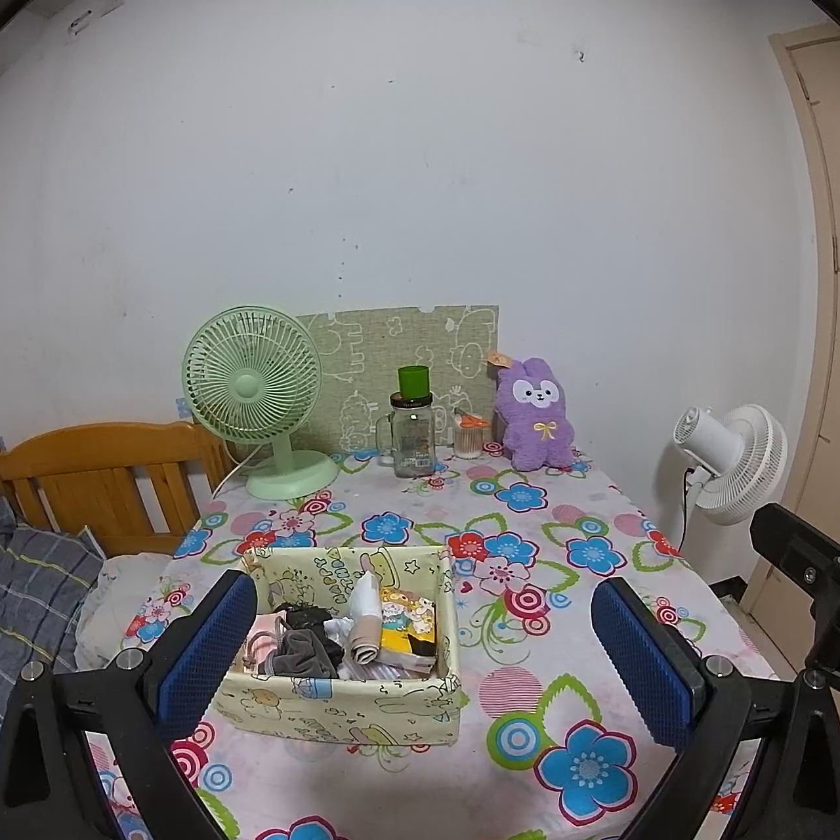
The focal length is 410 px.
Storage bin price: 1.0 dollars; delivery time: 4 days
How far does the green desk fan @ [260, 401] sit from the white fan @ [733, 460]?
roughly 919 mm
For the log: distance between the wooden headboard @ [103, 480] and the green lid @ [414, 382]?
roughly 799 mm
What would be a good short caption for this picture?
Flowery tabletop with fans and a plush toy
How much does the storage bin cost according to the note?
1.0 dollars
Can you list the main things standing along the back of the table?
Desk fan, glass jar, small clear container, plush toy, patterned board
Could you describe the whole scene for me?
A table with a bright floral cover stands against a plain white wall, holding a fabric-look storage bin of folded items, a pale green fan, a glass jar and a purple plush toy. A wooden headboard-like piece and grey checked bedding are on the left, while a white fan and part of a door are on the right. Two black gripper arms with blue pads reach in from the bottom corners.
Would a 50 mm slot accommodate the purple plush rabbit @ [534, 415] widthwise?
no
